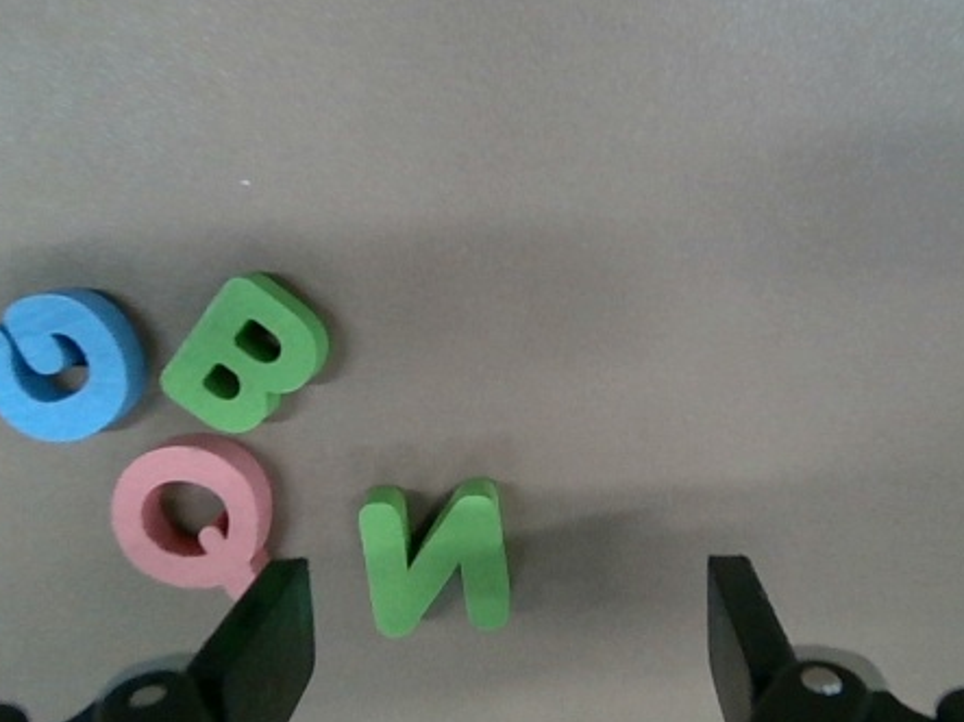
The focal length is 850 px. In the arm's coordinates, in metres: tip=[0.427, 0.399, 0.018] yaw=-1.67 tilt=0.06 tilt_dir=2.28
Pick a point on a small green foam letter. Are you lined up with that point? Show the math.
Small green foam letter: pixel (464, 540)
Where the gripper would land: (518, 534)
Gap right in the picture ~ -0.010 m
Gap up in the picture ~ 0.003 m
Picture right, in the arm's axes = (cos(yaw), sin(yaw)) = (cos(-1.67), sin(-1.67)) = (-0.099, -0.995)
Picture up, in the arm's axes = (-sin(yaw), cos(yaw)) = (0.995, -0.099)
Move = gap right * picture right + gap up * picture up = -0.010 * (-0.099, -0.995) + 0.003 * (0.995, -0.099) = (0.004, 0.010) m
Goal = tip + move = (0.427, 0.399) + (0.004, 0.010) = (0.431, 0.409) m
Distance to move = sqrt(0.004**2 + 0.010**2) = 0.011 m
Lined up (within 0.02 m)? 0.011 < 0.02, so yes
